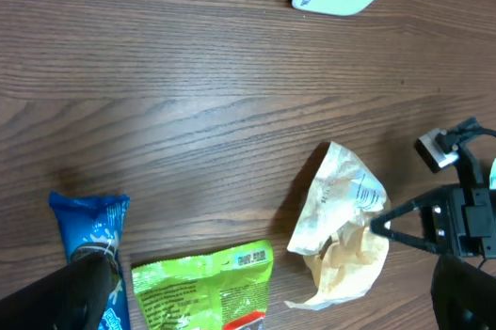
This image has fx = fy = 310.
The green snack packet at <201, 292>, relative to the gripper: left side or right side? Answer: left
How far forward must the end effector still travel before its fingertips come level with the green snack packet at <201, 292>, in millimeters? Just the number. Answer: 143
